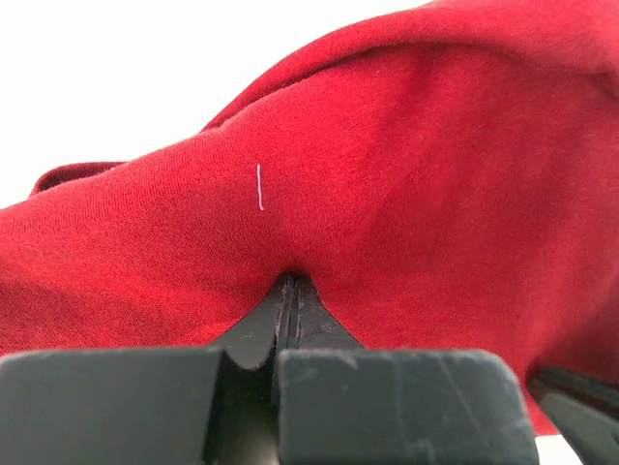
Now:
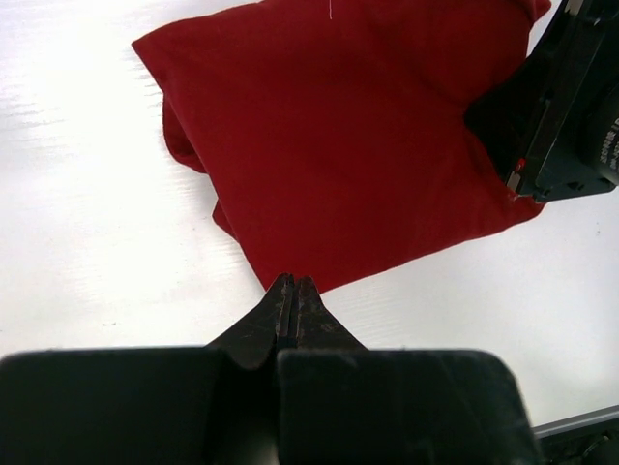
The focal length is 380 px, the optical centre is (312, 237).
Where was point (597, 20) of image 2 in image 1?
moved
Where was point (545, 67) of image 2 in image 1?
moved
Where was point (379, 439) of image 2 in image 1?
on the gripper
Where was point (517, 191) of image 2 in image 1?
moved
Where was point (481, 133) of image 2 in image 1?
moved
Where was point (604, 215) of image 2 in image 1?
out of view
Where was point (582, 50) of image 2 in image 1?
moved
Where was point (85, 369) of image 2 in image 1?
on the gripper
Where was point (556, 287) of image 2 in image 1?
out of view
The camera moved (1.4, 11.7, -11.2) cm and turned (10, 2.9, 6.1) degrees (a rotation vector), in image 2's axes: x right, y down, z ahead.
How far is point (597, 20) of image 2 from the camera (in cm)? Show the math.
In image 1: it moved, so can't triangulate
Depth by eye ≈ 13.6 cm
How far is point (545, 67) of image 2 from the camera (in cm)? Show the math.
In image 1: it moved, so can't triangulate
Depth by eye ≈ 17.8 cm
